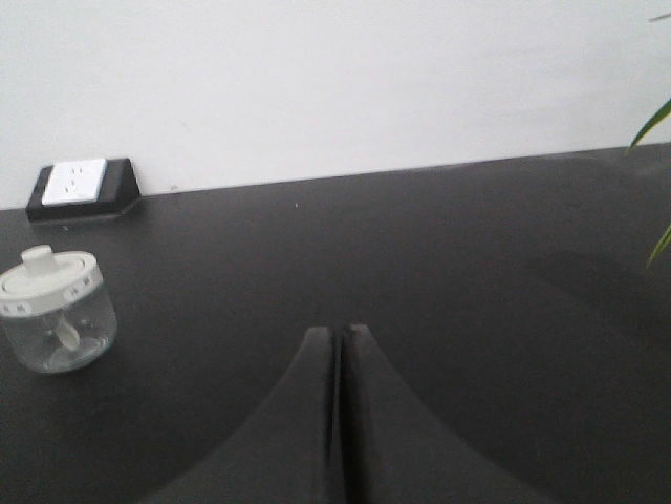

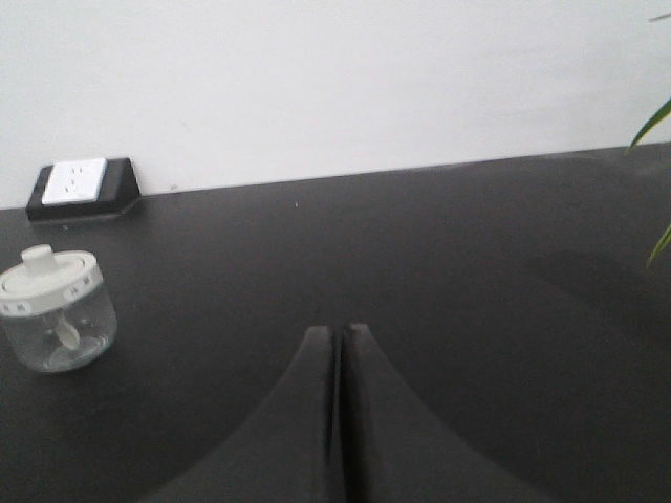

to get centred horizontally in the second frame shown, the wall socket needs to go right.
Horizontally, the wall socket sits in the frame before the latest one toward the left.
